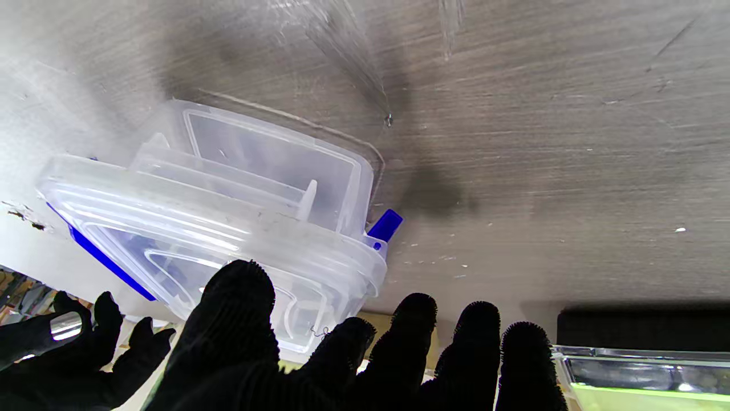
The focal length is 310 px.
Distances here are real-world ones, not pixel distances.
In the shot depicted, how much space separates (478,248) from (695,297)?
150mm

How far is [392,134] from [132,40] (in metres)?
0.126

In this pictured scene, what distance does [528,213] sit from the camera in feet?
0.582

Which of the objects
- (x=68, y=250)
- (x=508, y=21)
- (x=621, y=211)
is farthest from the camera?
(x=68, y=250)

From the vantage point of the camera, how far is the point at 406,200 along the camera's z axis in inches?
7.58

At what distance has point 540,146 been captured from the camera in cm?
13.9

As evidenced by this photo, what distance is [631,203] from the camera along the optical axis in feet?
0.503

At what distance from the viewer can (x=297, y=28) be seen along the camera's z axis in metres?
0.118

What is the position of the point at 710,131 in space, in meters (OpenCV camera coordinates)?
(0.134, -0.033, 0.115)

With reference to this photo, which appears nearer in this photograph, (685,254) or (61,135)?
(685,254)

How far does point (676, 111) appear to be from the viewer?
0.369ft

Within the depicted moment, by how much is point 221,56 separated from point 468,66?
104 millimetres

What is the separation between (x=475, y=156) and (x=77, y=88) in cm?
22.2

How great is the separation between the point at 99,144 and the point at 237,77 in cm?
14.9

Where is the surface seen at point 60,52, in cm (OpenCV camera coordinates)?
(-14.9, -8.3, 15.4)

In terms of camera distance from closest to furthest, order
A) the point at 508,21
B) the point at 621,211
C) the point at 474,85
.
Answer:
1. the point at 508,21
2. the point at 474,85
3. the point at 621,211

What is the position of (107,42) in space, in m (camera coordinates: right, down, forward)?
(-0.116, -0.081, 0.143)

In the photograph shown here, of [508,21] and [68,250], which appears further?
[68,250]

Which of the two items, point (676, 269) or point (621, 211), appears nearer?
point (621, 211)

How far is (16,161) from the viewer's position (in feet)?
0.890

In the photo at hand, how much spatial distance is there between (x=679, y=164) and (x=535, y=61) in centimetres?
8.3

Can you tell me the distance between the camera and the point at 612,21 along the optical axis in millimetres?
94

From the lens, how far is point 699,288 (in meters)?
0.200
